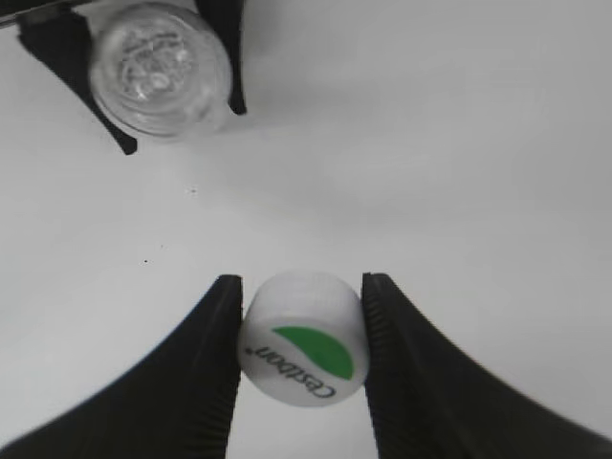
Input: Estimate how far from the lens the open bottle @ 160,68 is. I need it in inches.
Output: About 7.7 inches.
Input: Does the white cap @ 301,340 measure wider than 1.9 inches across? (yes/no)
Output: No
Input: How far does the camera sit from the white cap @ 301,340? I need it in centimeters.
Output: Around 9.6 centimeters.
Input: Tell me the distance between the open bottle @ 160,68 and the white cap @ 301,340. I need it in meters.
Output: Best guess: 0.144 meters.
